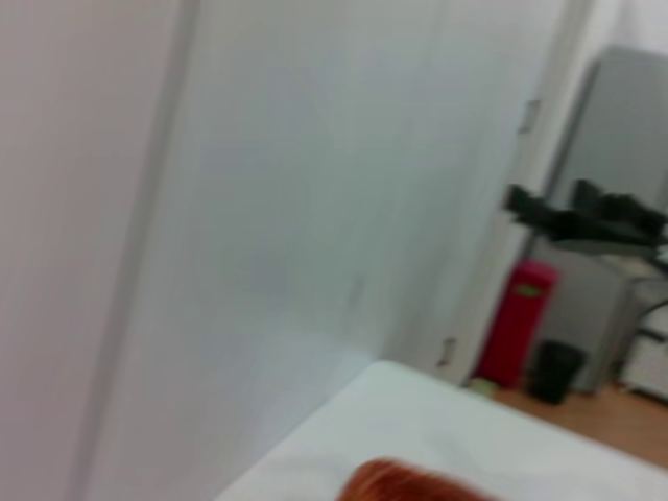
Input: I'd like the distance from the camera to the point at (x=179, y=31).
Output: 289 mm or so.
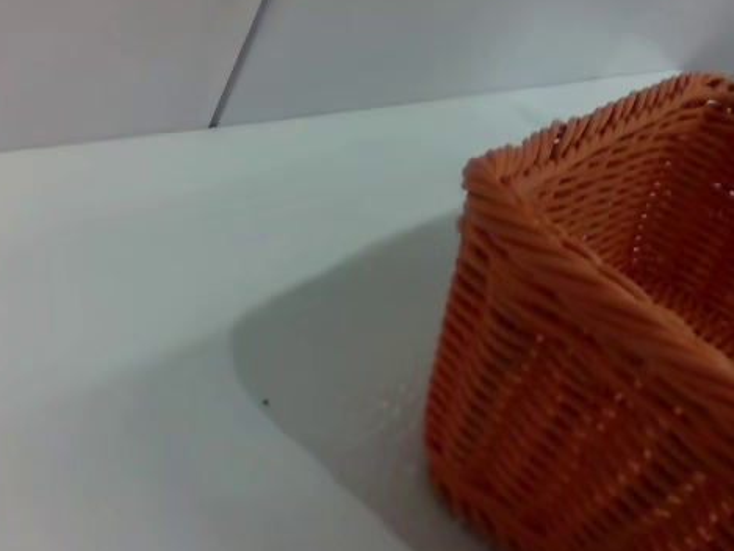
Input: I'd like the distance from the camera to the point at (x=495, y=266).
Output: 229 mm or so.
